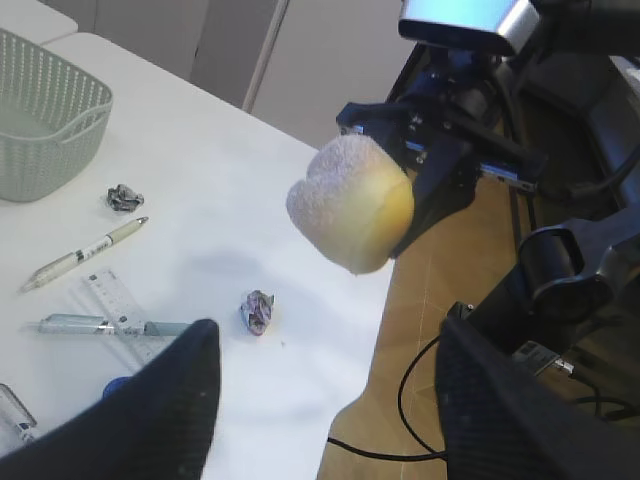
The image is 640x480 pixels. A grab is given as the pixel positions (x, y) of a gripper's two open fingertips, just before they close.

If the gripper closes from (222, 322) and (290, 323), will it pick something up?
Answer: Yes

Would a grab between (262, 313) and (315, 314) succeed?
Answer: No

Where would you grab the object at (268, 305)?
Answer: [[231, 301], [278, 325]]

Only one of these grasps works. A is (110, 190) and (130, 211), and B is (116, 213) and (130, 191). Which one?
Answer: B

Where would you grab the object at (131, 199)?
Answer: [[106, 216], [134, 187]]

